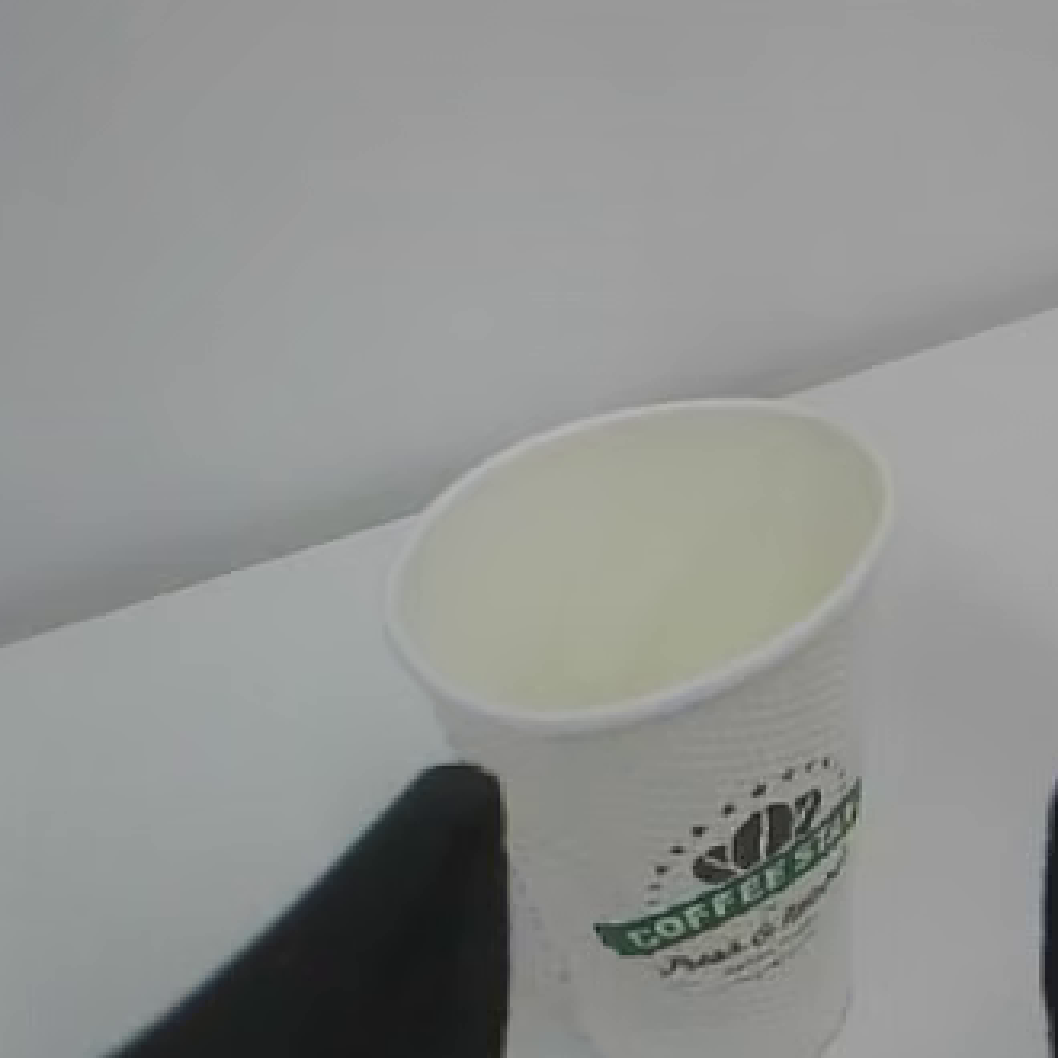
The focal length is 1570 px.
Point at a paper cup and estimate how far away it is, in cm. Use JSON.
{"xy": [626, 601], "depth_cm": 32.1}
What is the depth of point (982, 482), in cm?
48.0
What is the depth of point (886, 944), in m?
0.338
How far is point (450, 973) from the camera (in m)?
0.101
